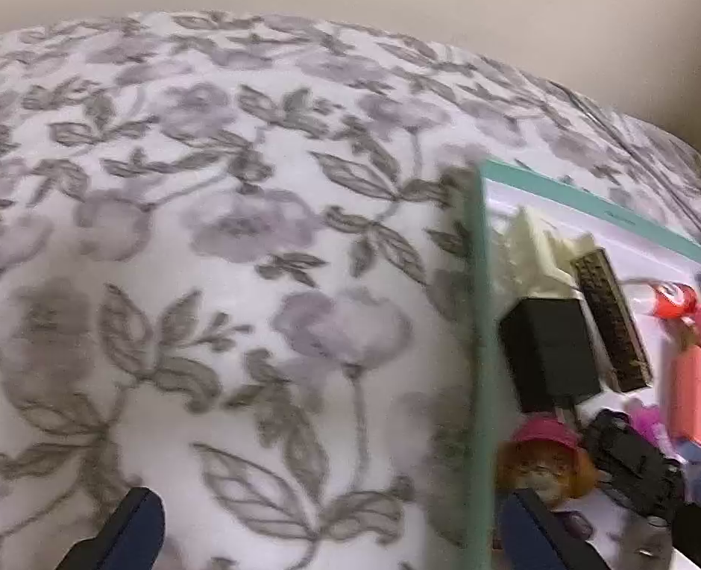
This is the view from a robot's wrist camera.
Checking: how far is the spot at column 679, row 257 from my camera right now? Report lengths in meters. 0.294 meters.
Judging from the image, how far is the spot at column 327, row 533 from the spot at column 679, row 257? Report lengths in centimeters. 32.4 centimeters.
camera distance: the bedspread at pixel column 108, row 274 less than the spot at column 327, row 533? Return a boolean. False
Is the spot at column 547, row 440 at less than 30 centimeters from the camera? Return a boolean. True
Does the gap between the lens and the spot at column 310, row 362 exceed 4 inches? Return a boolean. True
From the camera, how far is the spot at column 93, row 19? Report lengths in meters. 0.407 meters.
